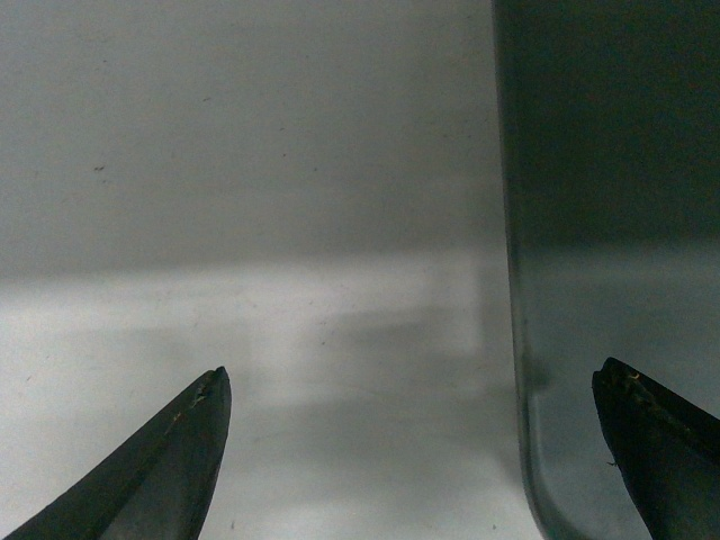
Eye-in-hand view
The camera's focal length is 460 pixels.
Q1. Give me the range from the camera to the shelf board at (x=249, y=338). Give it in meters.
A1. 0.12 meters or so.

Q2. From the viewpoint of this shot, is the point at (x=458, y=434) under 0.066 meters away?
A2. no

